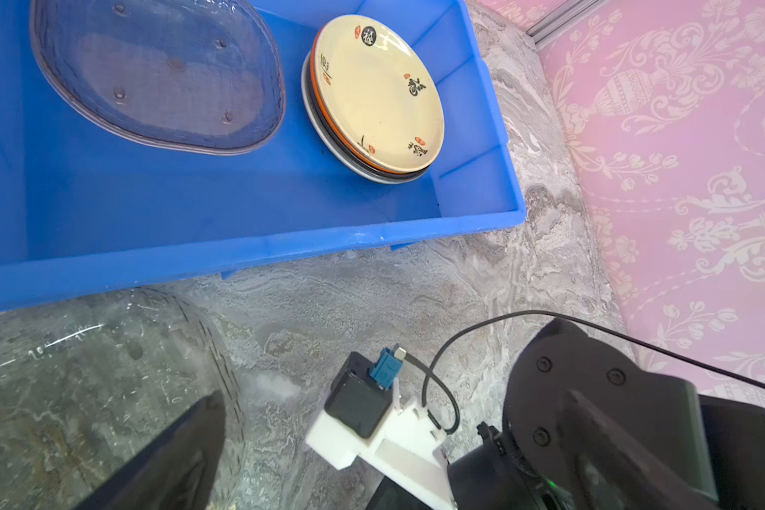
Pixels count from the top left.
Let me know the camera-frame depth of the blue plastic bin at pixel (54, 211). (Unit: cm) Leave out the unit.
19
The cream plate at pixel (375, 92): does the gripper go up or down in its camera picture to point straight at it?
up
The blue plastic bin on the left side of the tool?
yep
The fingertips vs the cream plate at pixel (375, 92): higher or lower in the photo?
lower
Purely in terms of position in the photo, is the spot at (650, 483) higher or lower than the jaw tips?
lower
